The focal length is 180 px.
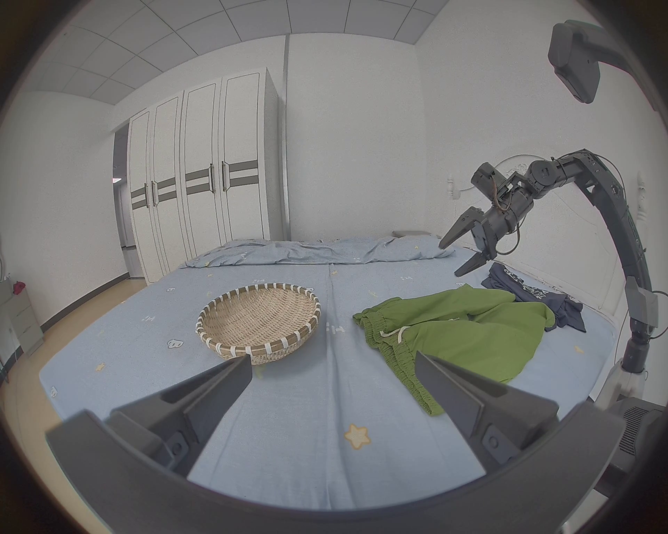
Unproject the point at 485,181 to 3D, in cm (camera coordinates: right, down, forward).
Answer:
(29.4, -16.7, 26.4)

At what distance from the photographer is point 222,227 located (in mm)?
1327

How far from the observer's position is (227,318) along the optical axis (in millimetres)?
407

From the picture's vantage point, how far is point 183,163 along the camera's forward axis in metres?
1.109

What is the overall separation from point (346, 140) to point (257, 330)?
76.30 inches

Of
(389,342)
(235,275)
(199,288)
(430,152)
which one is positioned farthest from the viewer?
(430,152)

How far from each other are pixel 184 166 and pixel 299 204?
1.147 meters

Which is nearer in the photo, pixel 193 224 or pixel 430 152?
pixel 193 224

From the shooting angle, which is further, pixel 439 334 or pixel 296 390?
pixel 439 334

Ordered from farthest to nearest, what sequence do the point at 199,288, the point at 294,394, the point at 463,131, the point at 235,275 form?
the point at 463,131 → the point at 235,275 → the point at 199,288 → the point at 294,394

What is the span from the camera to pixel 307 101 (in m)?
1.451

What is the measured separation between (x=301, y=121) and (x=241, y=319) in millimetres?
1973

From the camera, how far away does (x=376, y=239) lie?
1.098 m

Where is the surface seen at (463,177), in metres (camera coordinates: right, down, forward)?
(1.029, -0.717, 1.157)

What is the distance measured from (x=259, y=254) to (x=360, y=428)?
90.2 cm

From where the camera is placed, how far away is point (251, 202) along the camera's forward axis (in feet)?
4.228

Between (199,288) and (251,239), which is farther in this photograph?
(251,239)

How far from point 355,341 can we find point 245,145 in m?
1.522

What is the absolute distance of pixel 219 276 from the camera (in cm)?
76.0

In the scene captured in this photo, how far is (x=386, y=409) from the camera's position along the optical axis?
224 millimetres

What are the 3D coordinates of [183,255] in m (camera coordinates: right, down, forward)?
(-1.392, -0.111, 1.371)

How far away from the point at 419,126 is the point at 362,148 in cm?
75.4

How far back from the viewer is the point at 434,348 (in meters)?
0.312
